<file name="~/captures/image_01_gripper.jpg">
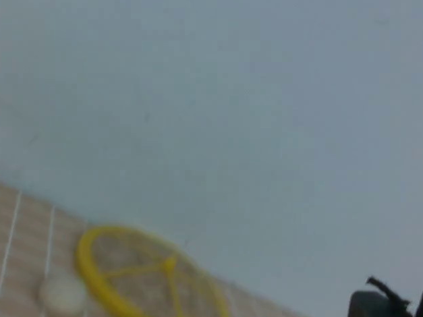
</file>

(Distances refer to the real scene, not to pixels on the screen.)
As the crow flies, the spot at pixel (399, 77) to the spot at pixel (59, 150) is 15 inches.
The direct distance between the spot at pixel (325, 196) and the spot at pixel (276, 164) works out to 3 inches.
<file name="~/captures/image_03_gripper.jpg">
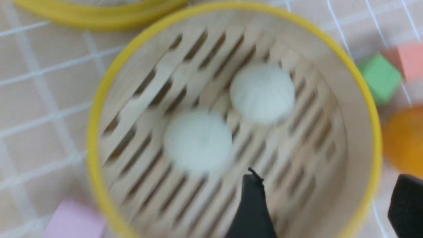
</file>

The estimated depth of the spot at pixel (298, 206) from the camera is 10 inches.
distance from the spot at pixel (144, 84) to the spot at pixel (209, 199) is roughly 4 inches
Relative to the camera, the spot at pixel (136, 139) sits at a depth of 9 inches.
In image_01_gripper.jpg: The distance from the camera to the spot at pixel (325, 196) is 29 inches.
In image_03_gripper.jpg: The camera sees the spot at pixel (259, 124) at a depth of 10 inches.
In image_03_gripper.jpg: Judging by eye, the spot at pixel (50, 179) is 10 inches from the camera.
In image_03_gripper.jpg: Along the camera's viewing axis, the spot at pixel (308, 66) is 10 inches out.
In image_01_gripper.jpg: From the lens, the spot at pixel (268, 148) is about 28 inches away.
